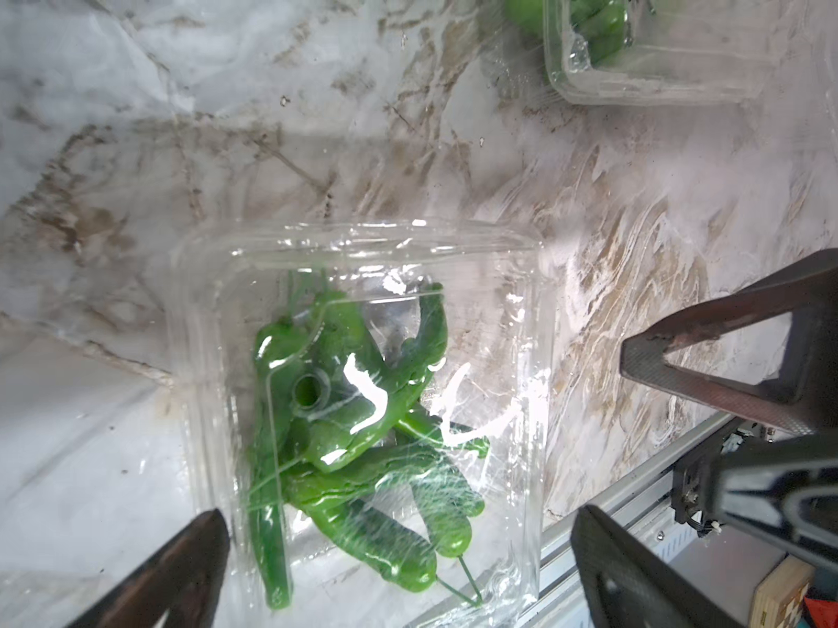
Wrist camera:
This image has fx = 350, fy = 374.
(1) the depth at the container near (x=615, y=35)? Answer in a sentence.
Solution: Its depth is about 16.2 centimeters.
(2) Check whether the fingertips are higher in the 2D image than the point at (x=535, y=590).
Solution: Yes.
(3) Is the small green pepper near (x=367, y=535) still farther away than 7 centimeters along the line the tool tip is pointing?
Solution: no
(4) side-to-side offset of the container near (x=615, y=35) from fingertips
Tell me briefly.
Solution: Roughly 9.8 centimeters right for the container near (x=615, y=35).
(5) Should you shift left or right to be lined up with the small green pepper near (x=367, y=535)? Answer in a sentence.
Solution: Pretty sure it's left.
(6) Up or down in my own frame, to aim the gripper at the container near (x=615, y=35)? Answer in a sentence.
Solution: Go up.
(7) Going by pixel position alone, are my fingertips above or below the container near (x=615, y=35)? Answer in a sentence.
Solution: The fingertips appear below the container near (x=615, y=35) in the image.
